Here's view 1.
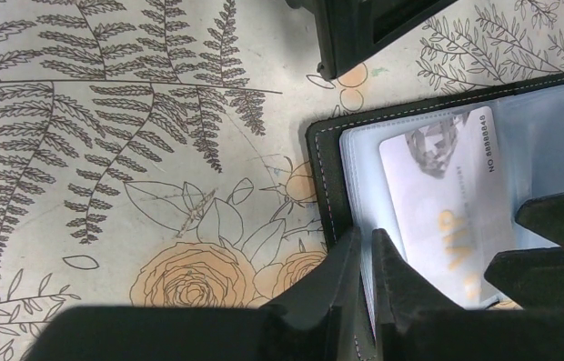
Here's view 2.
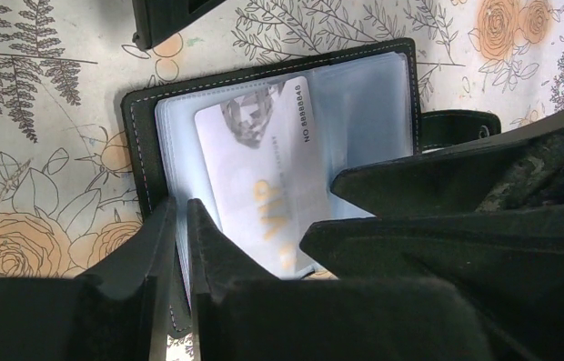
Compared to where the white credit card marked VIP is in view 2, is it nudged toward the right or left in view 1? Right
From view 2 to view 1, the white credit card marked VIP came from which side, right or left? Left
